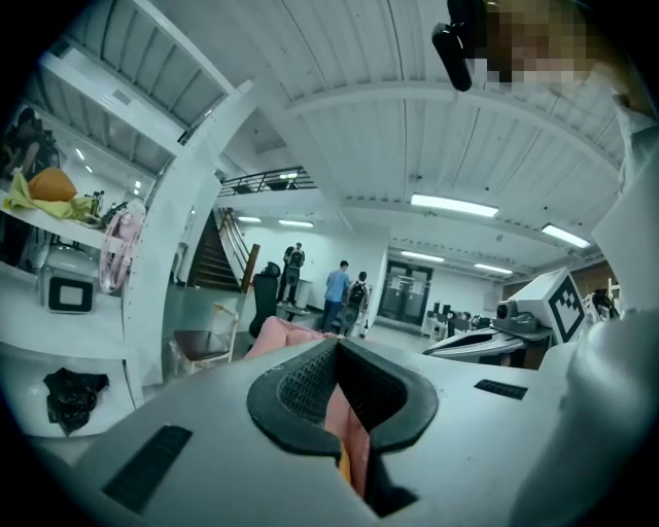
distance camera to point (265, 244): 4.64 meters.
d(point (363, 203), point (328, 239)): 1.61 meters.
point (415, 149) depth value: 1.51 meters.
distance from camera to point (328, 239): 4.24 meters.
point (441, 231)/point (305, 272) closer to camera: Point (441, 231).
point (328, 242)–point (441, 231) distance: 2.83 meters.
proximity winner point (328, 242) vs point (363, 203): Point (363, 203).
